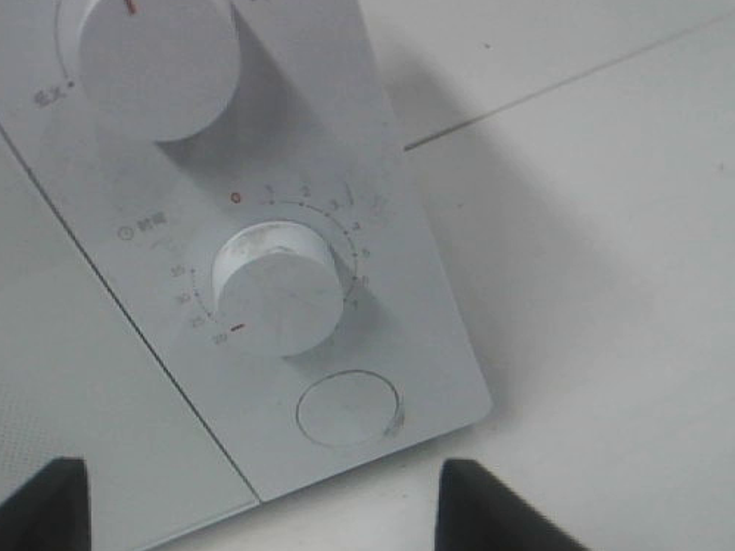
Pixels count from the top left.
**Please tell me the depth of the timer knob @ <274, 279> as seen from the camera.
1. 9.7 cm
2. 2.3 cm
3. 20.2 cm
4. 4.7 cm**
3.

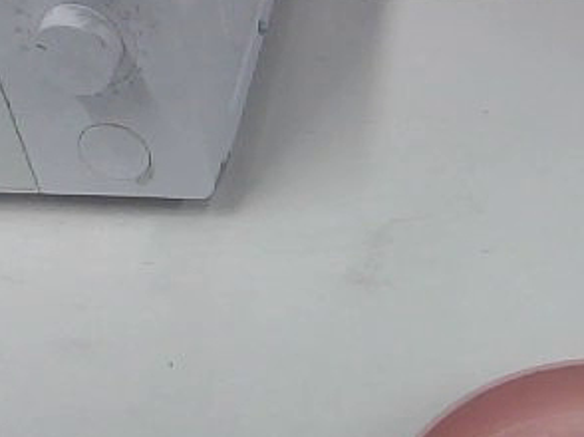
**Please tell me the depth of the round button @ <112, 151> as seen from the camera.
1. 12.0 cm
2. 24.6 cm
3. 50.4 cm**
3.

